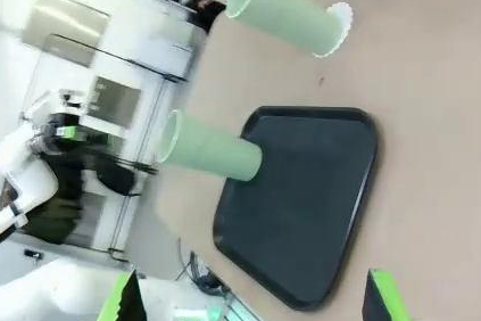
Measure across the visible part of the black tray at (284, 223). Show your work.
Actual span: about 26.0 cm
Edges: (264, 285), (322, 108)
Apparent span = sqrt((322 - 264)^2 + (285 - 108)^2) = 186 px
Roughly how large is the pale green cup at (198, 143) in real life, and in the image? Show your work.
Actual span: about 16.7 cm
Edges: (162, 135), (261, 157)
Apparent span = sqrt((261 - 162)^2 + (157 - 135)^2) = 101 px
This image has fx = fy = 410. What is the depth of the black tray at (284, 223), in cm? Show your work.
Depth = focal length * actual span / apparent span = 410 * 26.0 / 186 = 57.3 cm
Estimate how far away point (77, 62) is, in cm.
399.0
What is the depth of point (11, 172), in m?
0.867
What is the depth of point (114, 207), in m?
4.247
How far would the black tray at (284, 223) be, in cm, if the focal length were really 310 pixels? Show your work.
Depth = focal length * actual span / apparent span = 310 * 26.0 / 186 = 43.3 cm
